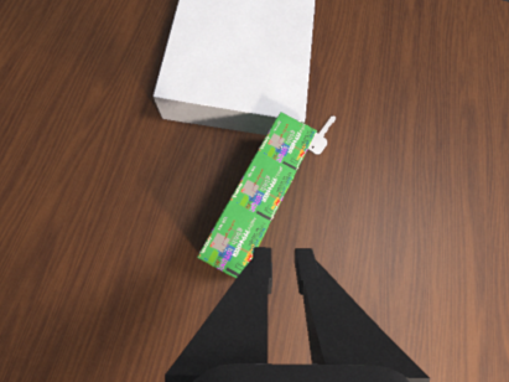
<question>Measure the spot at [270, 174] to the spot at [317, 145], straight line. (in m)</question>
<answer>0.11 m</answer>
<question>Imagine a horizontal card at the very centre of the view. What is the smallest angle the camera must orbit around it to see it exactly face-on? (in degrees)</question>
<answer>15°</answer>
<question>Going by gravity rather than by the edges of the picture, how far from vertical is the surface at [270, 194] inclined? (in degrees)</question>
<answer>90°</answer>
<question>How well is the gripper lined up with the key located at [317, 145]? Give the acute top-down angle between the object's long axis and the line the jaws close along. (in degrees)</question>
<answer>56°</answer>
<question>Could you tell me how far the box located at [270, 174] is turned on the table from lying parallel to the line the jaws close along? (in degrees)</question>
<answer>64°</answer>
